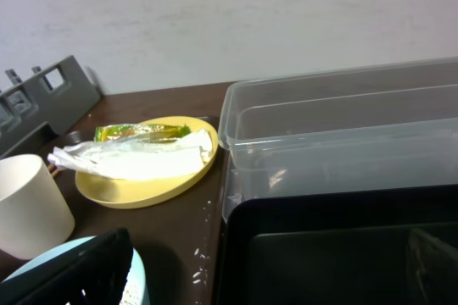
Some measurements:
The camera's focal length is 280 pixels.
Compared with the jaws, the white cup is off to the left.
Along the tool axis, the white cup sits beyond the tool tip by 13 cm.
